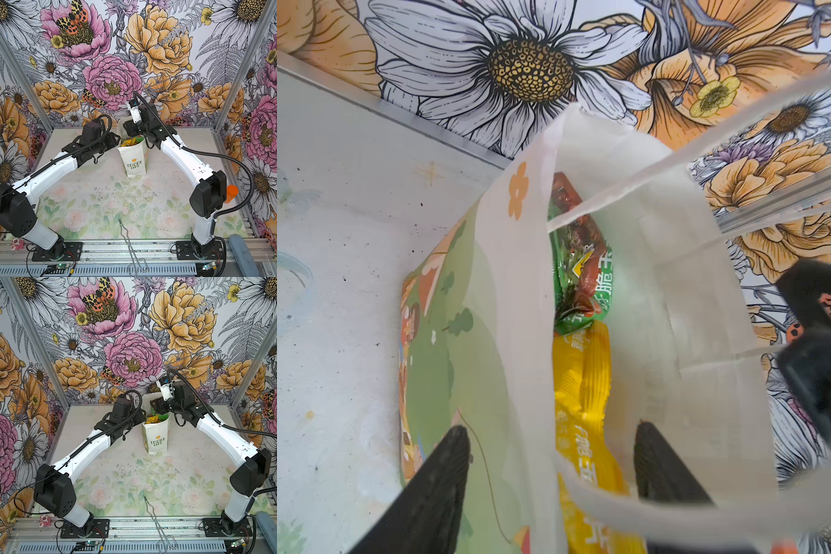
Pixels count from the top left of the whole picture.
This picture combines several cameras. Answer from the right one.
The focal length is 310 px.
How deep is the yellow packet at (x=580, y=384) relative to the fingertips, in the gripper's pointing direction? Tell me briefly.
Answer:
Close to 61 millimeters.
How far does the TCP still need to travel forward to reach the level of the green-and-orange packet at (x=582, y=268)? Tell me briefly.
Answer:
Close to 151 millimeters.
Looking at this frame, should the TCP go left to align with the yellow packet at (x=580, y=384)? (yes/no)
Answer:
no
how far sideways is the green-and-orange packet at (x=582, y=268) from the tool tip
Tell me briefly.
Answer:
For the green-and-orange packet at (x=582, y=268): 24 millimeters right.
